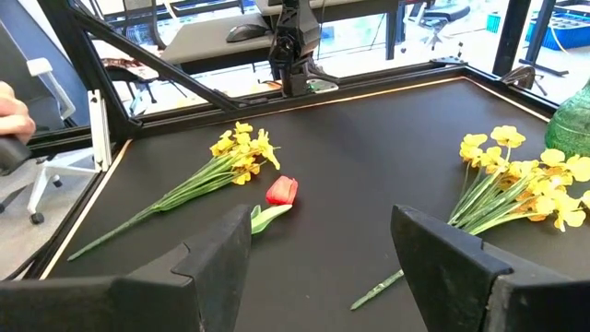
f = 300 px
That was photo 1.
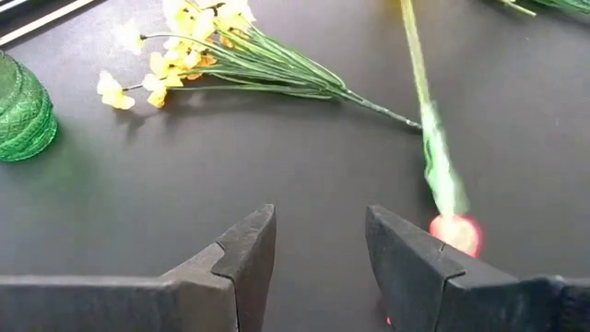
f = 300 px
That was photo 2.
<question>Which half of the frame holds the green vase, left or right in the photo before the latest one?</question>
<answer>right</answer>
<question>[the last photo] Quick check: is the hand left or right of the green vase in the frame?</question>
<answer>right</answer>
